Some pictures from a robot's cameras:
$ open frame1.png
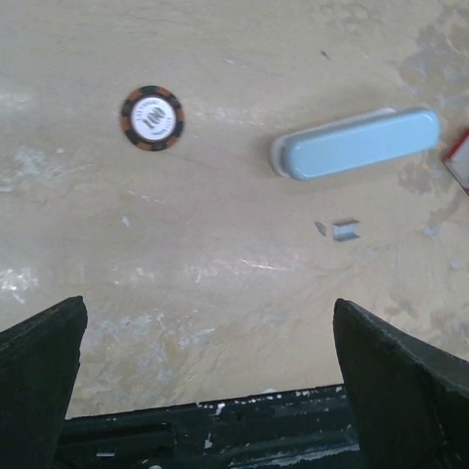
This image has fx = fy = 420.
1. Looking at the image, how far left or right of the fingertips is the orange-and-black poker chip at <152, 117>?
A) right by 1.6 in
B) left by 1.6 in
B
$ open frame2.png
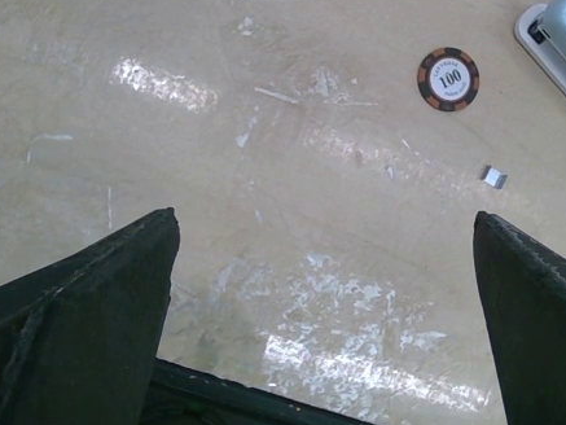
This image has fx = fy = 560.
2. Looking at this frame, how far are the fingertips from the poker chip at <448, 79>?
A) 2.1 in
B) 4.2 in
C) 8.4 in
C
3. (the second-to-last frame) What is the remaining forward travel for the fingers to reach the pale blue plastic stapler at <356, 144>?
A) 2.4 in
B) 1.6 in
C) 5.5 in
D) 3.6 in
C
